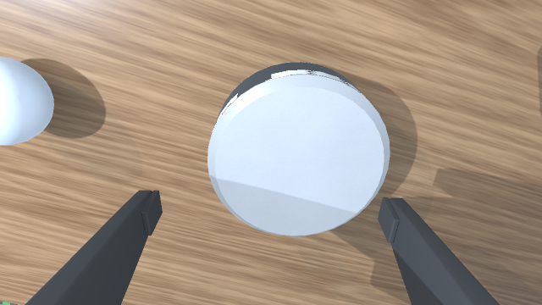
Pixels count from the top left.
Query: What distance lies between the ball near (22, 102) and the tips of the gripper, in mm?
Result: around 113 millimeters
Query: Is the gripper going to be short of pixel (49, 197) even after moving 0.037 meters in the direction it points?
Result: yes
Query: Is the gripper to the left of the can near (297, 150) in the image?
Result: yes
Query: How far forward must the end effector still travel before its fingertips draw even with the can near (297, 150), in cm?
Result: around 2.3 centimeters
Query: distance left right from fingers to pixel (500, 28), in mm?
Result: right by 109 millimeters
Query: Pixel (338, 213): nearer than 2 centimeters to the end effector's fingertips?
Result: no
